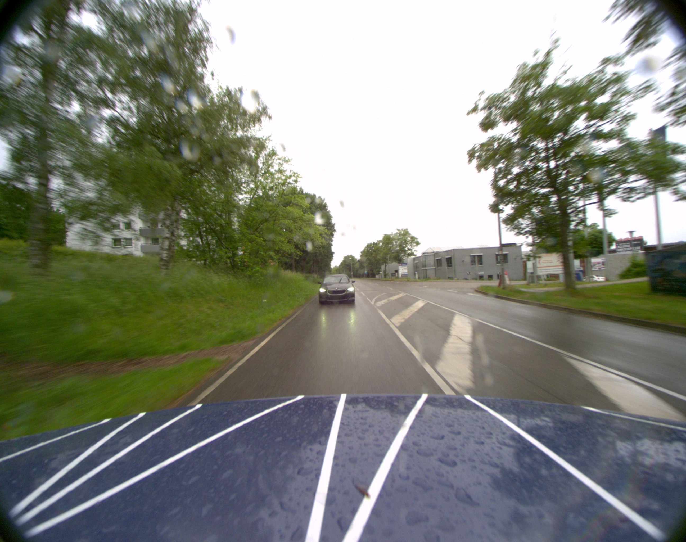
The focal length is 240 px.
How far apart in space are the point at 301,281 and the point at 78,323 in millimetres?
26934

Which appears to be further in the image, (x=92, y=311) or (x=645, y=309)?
(x=645, y=309)

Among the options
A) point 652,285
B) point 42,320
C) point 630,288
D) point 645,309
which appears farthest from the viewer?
point 630,288

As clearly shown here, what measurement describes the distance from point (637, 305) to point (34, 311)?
15.5 meters

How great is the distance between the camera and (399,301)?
1225 cm

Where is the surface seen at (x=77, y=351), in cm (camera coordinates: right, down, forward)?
(-515, 149, 465)

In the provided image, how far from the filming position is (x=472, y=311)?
890 centimetres

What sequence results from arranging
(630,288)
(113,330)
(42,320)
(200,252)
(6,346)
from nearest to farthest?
(6,346), (42,320), (113,330), (630,288), (200,252)

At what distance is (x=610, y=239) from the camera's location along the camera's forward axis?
17365 millimetres

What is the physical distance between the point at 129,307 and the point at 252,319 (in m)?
3.28

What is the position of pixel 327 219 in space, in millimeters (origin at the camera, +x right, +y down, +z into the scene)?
(-2840, -9207, 41199)

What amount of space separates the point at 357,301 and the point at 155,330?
29.6 ft

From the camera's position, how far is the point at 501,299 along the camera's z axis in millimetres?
11585

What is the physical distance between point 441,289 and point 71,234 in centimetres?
1861

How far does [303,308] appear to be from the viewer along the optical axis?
1176cm

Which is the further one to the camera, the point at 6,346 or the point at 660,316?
the point at 660,316

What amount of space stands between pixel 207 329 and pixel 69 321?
114 inches

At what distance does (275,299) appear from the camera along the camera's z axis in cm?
1452

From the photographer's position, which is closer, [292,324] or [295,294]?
[292,324]

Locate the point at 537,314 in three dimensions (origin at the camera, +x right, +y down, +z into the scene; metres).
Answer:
(6.40, 1.34, 7.97)

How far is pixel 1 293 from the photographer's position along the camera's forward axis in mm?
4766

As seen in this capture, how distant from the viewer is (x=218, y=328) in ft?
24.2

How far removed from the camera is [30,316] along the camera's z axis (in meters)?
4.61
